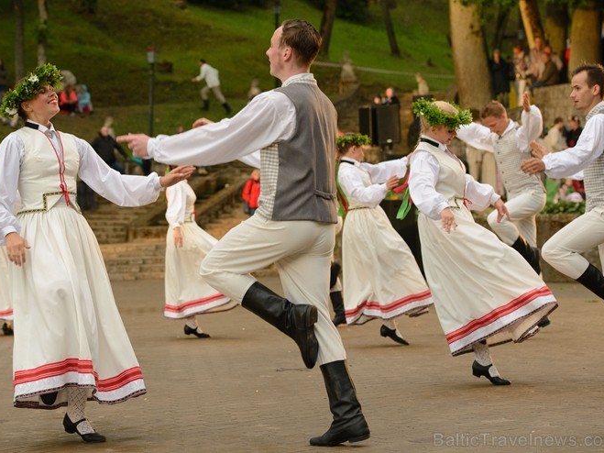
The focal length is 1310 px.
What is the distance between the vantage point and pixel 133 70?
50426mm

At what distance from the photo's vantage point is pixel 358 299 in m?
12.9

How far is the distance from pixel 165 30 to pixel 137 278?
1394 inches

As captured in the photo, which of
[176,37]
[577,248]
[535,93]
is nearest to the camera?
[577,248]

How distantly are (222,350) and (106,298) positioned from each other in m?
4.82

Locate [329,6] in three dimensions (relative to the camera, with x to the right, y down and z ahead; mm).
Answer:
(1176, -9386, 55940)

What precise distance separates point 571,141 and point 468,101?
7858mm

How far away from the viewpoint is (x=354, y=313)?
13009mm

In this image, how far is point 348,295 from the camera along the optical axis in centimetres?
1313

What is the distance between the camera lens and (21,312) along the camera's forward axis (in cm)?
736

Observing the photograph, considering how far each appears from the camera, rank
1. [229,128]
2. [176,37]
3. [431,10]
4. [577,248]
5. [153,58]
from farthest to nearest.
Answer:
[431,10], [176,37], [153,58], [577,248], [229,128]

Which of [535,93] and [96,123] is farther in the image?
[96,123]

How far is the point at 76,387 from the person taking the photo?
7.23 m

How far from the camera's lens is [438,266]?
9572 millimetres

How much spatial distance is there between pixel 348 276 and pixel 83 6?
4648 centimetres

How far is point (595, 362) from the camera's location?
10.2 meters

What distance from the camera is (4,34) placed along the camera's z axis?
53.0 metres

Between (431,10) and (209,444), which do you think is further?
(431,10)

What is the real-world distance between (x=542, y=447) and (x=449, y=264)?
9.99 ft

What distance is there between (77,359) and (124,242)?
67.9 ft

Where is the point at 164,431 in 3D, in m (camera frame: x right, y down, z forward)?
(-0.79, 1.18, 7.53)

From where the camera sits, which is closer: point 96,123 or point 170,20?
point 96,123

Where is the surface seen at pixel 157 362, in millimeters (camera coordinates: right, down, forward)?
(-1257, 1181, 11349)
